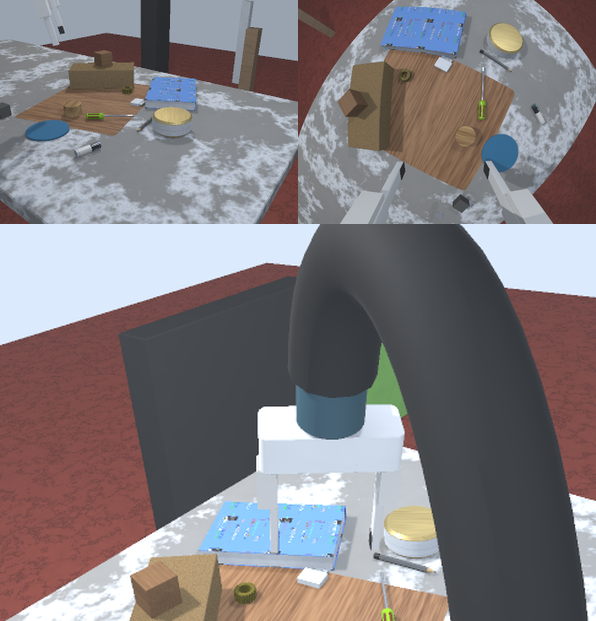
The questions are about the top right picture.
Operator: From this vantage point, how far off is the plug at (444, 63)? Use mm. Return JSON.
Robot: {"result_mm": 327}
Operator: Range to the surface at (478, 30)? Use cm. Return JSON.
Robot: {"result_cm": 33.6}
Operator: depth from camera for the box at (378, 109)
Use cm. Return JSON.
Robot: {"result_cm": 28.0}
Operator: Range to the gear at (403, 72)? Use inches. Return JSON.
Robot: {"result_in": 13.0}
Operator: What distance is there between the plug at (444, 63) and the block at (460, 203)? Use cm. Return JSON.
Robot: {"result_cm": 31.7}
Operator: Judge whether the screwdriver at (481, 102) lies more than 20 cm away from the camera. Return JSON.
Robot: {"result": true}
